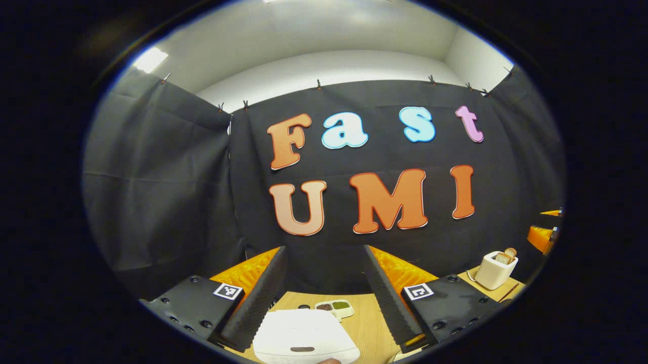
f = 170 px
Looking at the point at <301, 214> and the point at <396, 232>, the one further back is the point at <301, 214>.
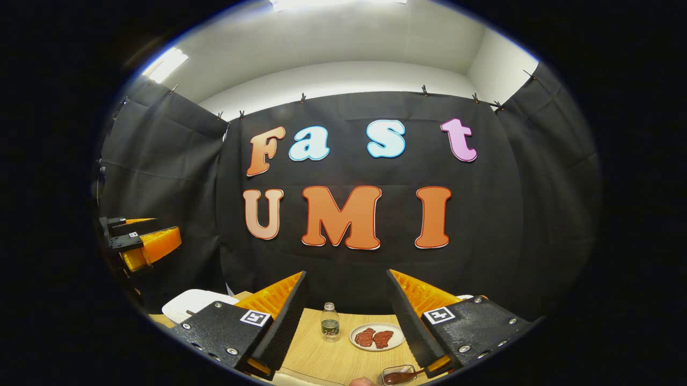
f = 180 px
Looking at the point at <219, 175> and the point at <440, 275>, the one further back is the point at <219, 175>.
